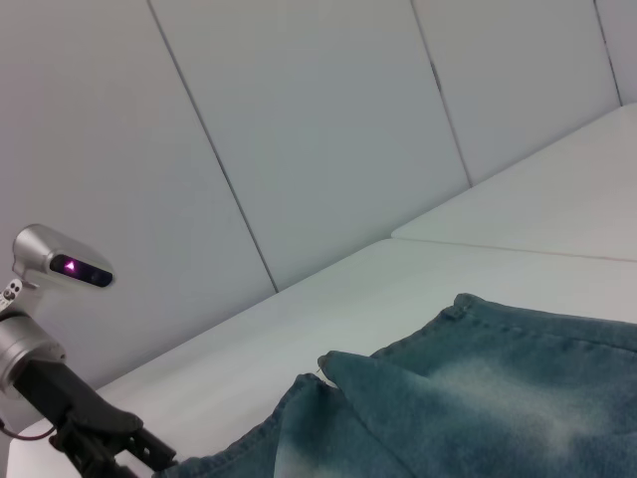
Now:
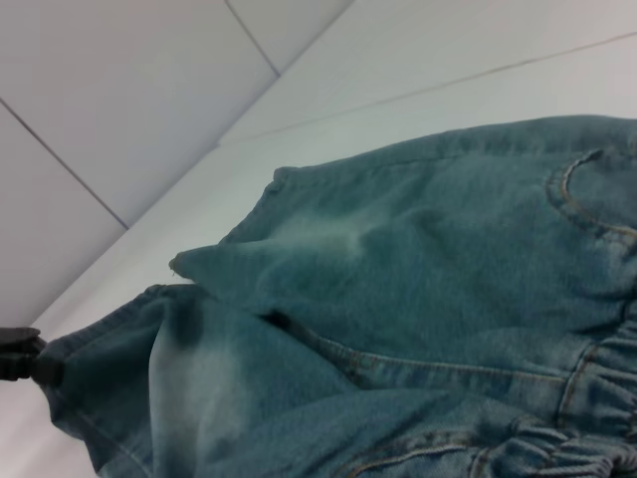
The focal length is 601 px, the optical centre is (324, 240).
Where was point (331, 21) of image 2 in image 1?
[542, 147]
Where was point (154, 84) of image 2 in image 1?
[350, 162]
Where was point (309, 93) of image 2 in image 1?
[504, 216]
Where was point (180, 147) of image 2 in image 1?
[352, 228]
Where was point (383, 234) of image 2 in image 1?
[609, 448]
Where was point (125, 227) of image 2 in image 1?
[276, 290]
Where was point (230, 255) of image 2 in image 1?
[393, 383]
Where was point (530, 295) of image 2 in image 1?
out of view
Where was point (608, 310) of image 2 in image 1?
out of view
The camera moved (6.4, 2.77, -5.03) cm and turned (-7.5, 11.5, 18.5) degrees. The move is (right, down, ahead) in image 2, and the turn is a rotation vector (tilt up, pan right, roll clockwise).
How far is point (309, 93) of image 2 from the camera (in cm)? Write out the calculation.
Match in image 1: (504, 216)
Lens distortion: small
Without the rotation = (504, 216) rotated by (7.5, -11.5, -18.5) degrees = (353, 104)
Disparity in x = 353 − 309 = 44 px
Pixels from centre = 353 − 324 = 29 px
Depth = (focal length × move right − pixels from centre × move ahead) ÷ disparity = (601 × 6.4 − 29 × (-5.03)) ÷ 44 = (3846.4 − (-145.87)) ÷ 44 = 3992.27 ÷ 44 = 90.7 cm
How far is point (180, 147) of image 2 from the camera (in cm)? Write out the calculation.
Match in image 1: (352, 228)
Lens distortion: small
Without the rotation = (352, 228) rotated by (7.5, -11.5, -18.5) degrees = (214, 160)
Disparity in x = 214 − 180 = 34 px
Pixels from centre = 214 − 324 = -110 px
Depth = (focal length × move right − pixels from centre × move ahead) ÷ disparity = (601 × 6.4 − (-110) × (-5.03)) ÷ 34 = (3846.4 − 553.3) ÷ 34 = 3293.1 ÷ 34 = 96.9 cm
